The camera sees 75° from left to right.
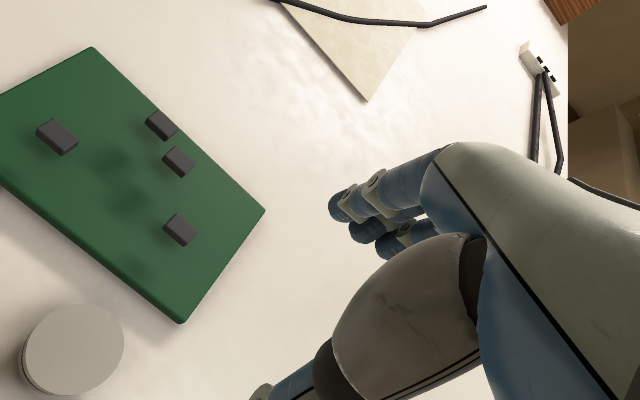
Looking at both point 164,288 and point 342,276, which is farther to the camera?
point 342,276

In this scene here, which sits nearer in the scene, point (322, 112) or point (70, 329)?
point (70, 329)

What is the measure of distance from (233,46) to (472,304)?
64.5 centimetres

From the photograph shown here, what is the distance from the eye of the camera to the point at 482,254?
0.243ft

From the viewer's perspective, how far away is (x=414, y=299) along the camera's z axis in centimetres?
7.6

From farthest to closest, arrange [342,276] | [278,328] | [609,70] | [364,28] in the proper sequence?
[609,70], [364,28], [342,276], [278,328]

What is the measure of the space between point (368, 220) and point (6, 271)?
0.356m

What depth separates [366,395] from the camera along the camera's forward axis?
85mm

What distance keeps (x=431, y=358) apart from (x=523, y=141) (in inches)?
53.30

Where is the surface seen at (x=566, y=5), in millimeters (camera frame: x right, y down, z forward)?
(1258, -992, 2137)

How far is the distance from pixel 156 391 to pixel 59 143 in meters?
0.253

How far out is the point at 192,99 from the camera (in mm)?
561

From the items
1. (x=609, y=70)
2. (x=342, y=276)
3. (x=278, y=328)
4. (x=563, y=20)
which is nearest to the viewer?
(x=278, y=328)

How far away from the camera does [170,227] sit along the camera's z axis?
0.419 m

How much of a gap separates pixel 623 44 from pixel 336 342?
5055 millimetres

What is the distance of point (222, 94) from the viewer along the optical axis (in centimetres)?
59.6

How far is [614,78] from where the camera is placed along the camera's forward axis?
13.720ft

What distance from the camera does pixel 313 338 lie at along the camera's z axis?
54.6 centimetres

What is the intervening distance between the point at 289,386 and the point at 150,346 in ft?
1.227

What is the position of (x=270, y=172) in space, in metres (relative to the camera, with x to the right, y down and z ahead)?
(-0.071, -0.039, 0.601)

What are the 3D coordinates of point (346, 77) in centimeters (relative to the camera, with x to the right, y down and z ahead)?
(5.0, -23.1, 79.0)

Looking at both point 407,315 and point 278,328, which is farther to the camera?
point 278,328

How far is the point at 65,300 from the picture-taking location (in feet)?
1.278
